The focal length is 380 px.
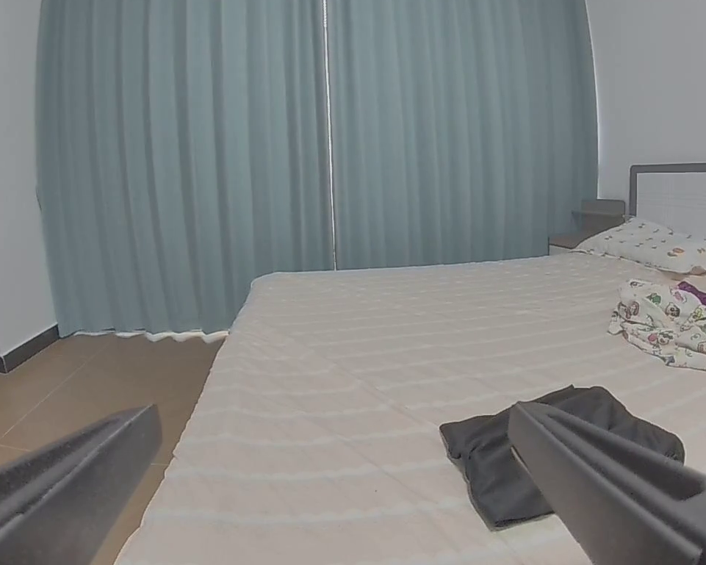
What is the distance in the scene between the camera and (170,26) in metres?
1.57

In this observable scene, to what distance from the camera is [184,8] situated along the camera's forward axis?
1.55m

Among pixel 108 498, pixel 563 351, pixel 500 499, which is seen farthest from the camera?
pixel 563 351

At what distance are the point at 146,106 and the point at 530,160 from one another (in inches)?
84.80

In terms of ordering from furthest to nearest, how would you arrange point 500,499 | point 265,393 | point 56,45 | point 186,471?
point 56,45 > point 265,393 > point 186,471 > point 500,499

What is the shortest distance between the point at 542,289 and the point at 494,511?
1048mm

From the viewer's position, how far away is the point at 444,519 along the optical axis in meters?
0.41

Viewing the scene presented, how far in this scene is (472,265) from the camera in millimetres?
1724

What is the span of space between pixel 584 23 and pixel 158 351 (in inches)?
124.96

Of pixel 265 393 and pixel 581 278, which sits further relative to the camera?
pixel 581 278

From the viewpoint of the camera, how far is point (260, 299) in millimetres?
1292

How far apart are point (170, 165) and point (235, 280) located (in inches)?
27.56

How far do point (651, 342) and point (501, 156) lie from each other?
1513 millimetres

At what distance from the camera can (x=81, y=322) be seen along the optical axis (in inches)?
76.32

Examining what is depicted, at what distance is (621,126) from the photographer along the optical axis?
5.974 ft

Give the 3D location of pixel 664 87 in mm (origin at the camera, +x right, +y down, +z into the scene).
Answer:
(1608, -915, 1451)

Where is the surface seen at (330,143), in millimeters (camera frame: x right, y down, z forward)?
(-109, -702, 1846)

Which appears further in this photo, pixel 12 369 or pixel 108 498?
pixel 12 369

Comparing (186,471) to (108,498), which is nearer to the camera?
(108,498)

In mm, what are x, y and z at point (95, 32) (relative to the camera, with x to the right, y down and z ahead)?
(-1393, -1309, 1504)

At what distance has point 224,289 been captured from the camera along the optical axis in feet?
6.57

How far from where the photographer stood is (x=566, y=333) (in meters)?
0.90

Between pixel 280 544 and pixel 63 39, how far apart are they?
2454mm
